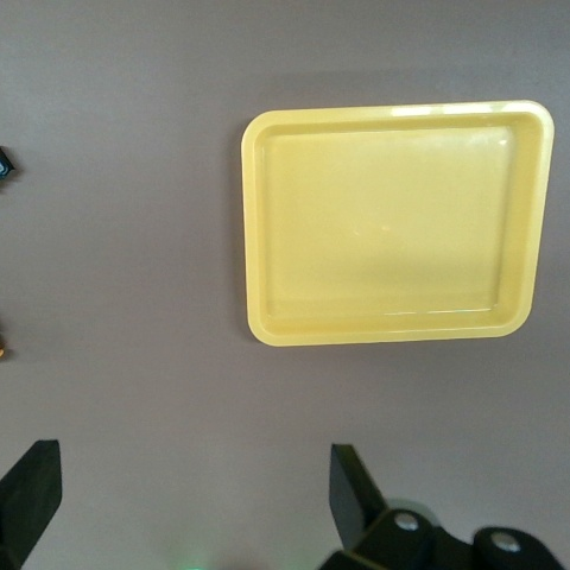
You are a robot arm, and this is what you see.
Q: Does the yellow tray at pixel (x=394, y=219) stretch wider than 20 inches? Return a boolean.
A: false
